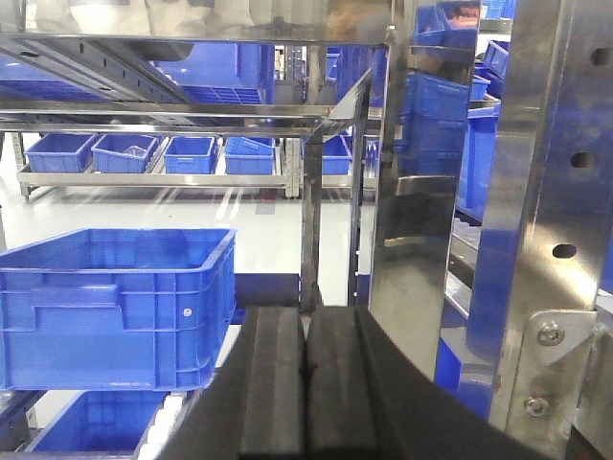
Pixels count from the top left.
In the depth comparison of the spot at pixel [374, 254] and the blue crate at [116, 307], the closer one is the spot at pixel [374, 254].
Of the spot at pixel [290, 442] and the broad perforated steel column at [536, 192], the one in front from the camera's view is the spot at pixel [290, 442].
The spot at pixel [154, 126] is farther from the camera than the spot at pixel [549, 18] by 72 centimetres.
